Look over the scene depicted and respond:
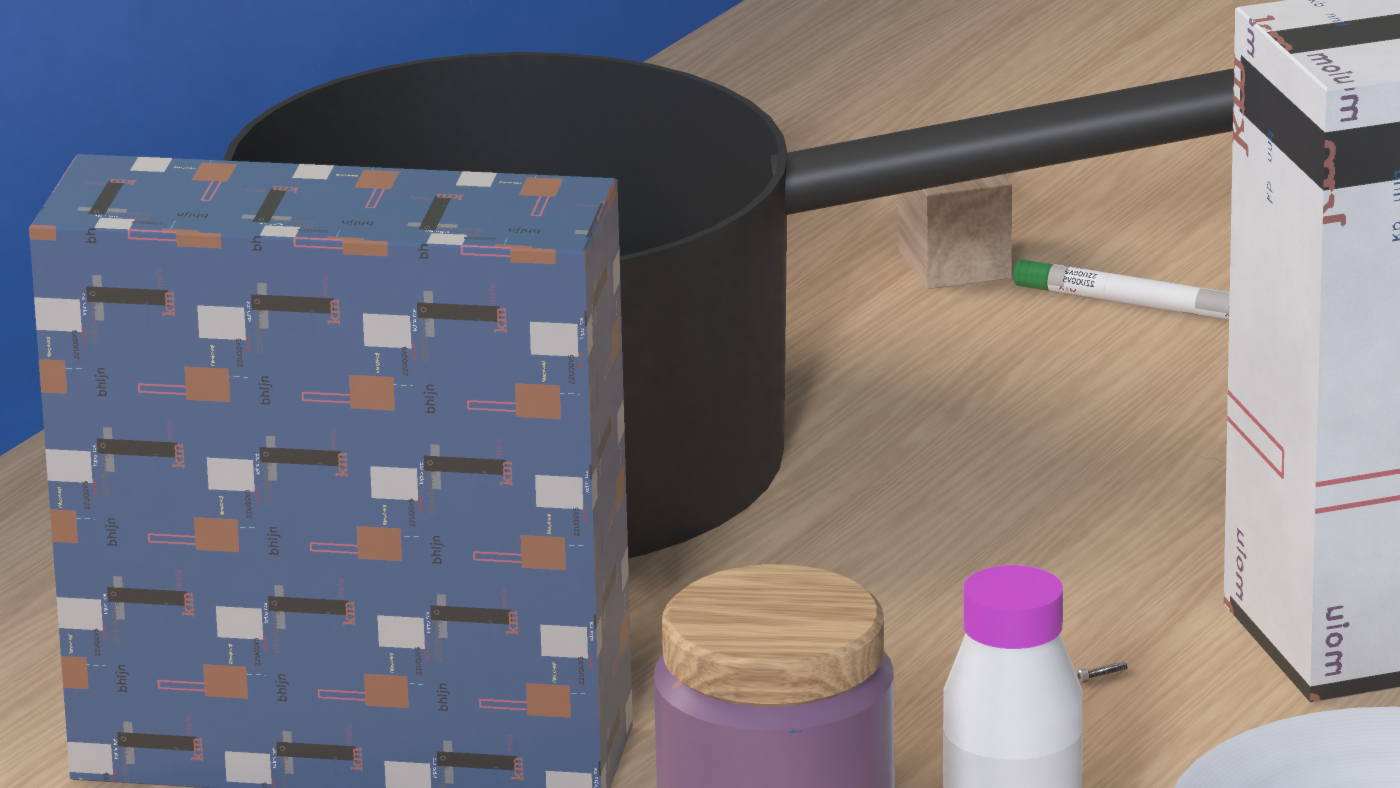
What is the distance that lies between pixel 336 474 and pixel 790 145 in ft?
1.858

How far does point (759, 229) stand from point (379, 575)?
0.811 feet

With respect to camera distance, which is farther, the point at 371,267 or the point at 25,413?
the point at 25,413

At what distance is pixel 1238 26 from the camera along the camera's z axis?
194.3 cm

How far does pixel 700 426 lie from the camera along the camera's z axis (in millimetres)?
2074

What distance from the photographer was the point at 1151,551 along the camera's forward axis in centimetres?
207.5

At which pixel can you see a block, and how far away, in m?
(958, 232), 2.271 m

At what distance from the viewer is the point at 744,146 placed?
2.156 m

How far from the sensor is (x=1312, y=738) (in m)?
1.918

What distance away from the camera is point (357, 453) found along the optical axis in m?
1.873

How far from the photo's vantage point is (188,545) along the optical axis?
74.66 inches

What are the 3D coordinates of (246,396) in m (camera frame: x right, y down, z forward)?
(-0.142, 0.001, 1.870)

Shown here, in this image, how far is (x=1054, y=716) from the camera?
1.795 metres

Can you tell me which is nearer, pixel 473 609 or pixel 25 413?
pixel 473 609

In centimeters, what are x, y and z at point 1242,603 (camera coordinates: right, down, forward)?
(18.3, 7.1, 201.8)

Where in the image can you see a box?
(335, 474)

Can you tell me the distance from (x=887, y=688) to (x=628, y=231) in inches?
20.92

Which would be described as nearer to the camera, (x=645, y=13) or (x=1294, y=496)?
(x=1294, y=496)

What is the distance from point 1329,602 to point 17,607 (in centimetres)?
45.1
